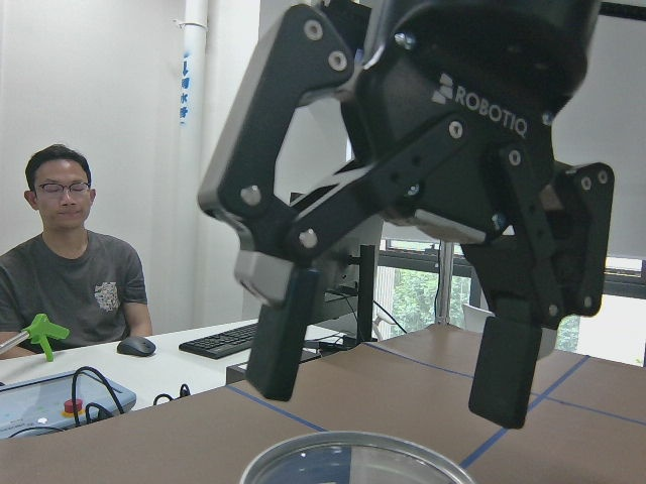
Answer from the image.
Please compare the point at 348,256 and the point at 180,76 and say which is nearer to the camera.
the point at 348,256
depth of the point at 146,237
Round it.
~2.7 meters
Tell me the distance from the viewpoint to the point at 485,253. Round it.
~0.2 meters
